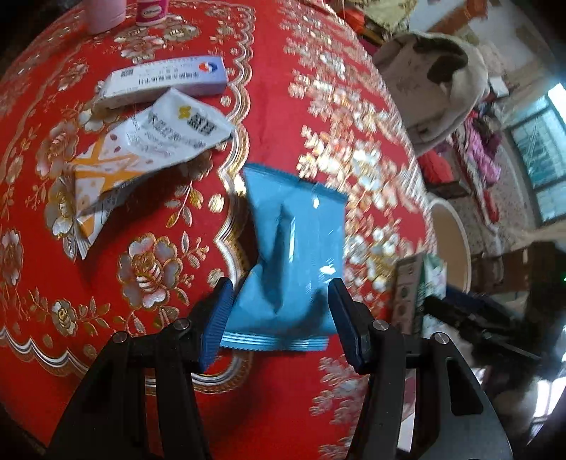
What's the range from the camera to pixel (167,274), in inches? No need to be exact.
5 in

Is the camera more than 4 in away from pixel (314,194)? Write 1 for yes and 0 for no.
1

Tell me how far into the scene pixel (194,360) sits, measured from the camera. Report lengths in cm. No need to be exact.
6 cm

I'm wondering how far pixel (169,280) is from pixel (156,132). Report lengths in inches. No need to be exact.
4 in

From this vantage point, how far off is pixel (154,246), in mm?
125 mm

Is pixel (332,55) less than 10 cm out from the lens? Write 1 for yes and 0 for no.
0

